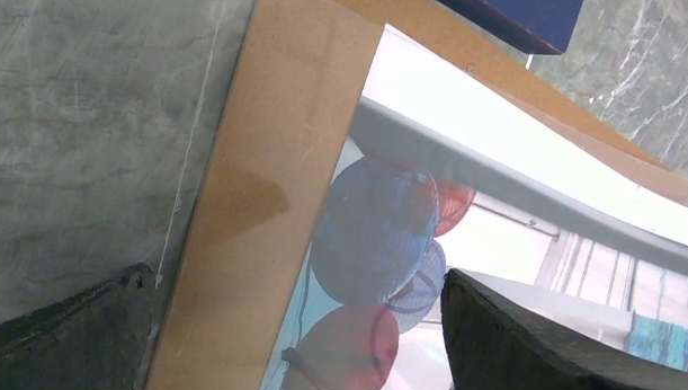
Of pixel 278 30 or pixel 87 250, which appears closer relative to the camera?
pixel 87 250

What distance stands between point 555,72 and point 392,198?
120 millimetres

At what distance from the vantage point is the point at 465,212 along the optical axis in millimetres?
234

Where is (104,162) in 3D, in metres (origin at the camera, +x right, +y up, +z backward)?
(-0.067, 0.009, -0.132)

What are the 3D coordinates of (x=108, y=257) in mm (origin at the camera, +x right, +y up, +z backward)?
(-70, -18, -139)

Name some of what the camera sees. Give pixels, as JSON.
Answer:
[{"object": "clear sheet", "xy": [212, 113]}]

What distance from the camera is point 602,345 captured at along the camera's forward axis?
0.291ft

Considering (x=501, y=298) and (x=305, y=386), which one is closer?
(x=501, y=298)

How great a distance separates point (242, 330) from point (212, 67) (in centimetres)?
9.3

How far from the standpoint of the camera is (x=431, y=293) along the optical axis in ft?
0.774

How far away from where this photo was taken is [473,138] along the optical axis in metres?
0.224

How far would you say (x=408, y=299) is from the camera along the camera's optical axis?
0.742ft

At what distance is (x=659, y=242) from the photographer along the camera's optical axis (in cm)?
36.8

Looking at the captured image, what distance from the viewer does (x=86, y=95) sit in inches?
4.94

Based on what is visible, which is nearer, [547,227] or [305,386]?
[305,386]

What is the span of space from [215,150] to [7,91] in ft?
0.187

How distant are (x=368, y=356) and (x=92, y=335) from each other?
0.141 meters

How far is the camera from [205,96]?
14.5 cm
